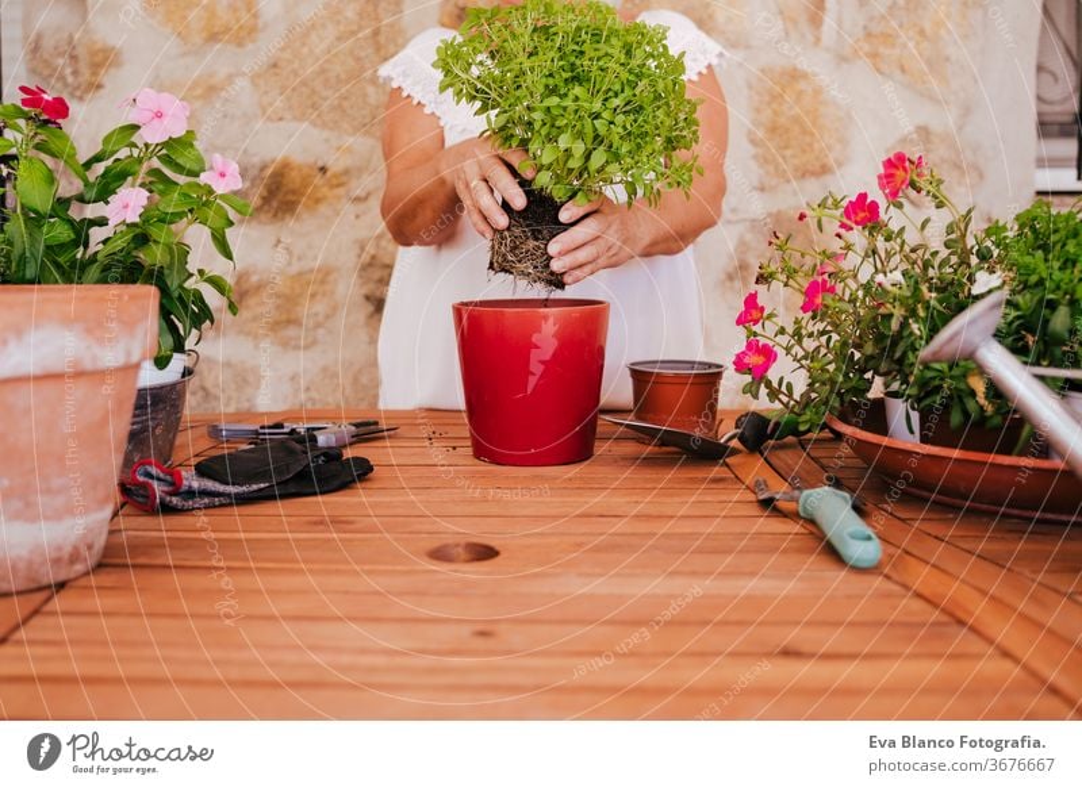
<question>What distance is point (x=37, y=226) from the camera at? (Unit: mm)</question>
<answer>roughly 1182 mm</answer>
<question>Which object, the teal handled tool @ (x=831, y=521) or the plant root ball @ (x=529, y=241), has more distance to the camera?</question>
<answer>the plant root ball</answer>
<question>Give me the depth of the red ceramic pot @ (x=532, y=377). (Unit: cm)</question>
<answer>roughly 135.8 cm</answer>
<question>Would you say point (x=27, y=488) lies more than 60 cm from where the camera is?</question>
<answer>yes</answer>
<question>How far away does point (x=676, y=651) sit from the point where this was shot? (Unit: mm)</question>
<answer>roughly 952 mm</answer>
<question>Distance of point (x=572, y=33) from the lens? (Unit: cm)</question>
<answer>roughly 132.7 cm</answer>
